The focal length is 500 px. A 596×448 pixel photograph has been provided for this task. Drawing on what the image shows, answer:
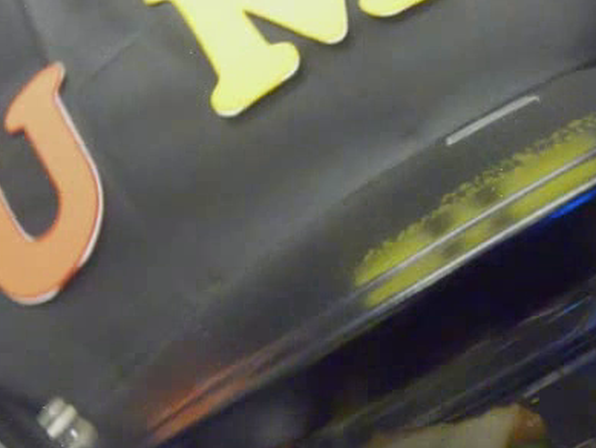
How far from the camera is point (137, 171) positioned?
1.939 ft

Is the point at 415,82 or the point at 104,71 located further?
the point at 104,71

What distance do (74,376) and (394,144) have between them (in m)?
0.58

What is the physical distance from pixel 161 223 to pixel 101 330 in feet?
0.65

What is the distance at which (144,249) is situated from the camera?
1.984 ft

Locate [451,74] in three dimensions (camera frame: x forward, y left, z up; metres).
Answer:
(0.485, -0.147, 0.184)

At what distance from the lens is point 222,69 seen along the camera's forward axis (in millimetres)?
550

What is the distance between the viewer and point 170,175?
0.58 m

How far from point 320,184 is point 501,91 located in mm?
222

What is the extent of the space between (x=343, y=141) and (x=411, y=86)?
0.318 feet

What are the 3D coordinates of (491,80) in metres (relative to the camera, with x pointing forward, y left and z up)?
(0.473, -0.187, 0.178)

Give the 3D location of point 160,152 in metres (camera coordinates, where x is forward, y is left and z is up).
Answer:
(0.581, 0.172, 0.101)

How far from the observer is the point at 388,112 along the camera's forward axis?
0.51 metres

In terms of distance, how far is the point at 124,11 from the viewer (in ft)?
1.90

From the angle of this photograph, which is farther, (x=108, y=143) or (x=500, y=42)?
(x=108, y=143)

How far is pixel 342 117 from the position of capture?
20.63 inches

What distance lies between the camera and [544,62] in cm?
45.2

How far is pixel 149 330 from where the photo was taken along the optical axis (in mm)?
624

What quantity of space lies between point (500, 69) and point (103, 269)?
0.55 metres

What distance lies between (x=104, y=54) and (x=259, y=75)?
9.27 inches
